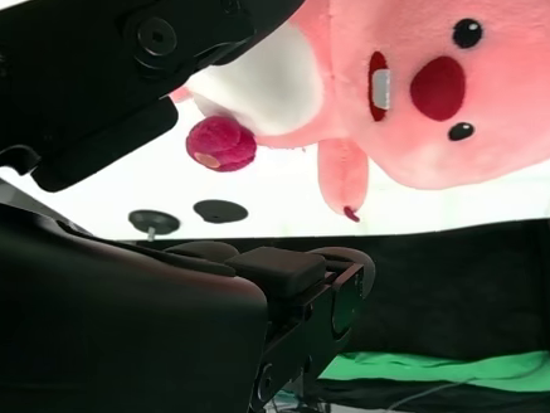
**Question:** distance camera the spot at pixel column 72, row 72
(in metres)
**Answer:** 0.076

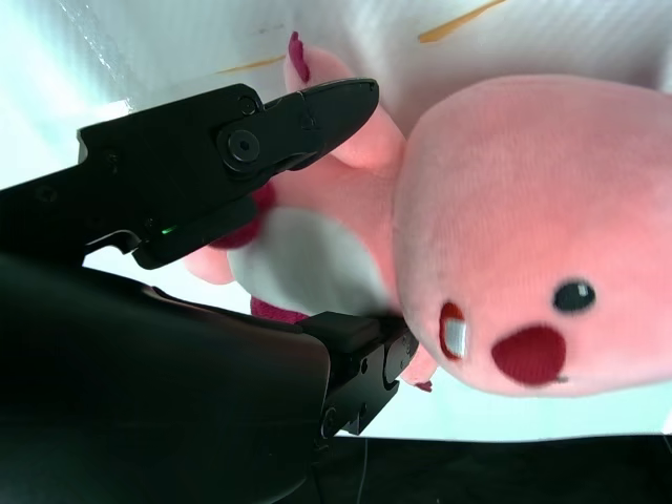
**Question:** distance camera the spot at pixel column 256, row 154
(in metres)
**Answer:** 0.087

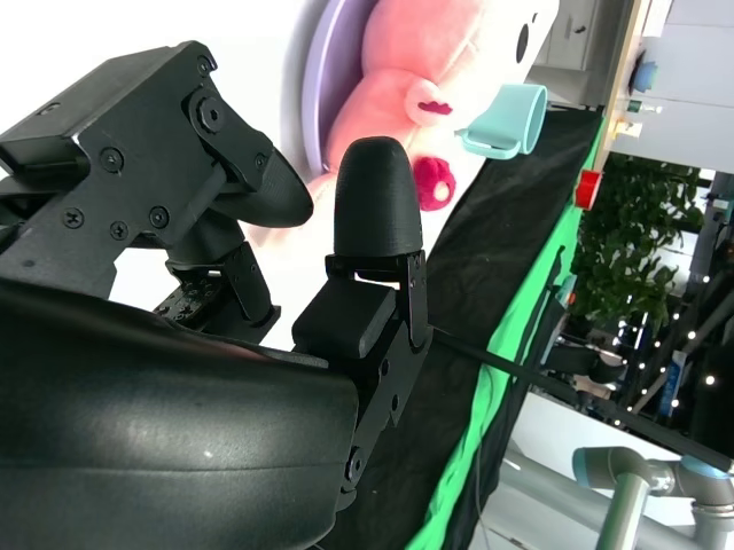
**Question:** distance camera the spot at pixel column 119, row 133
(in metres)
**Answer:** 0.071

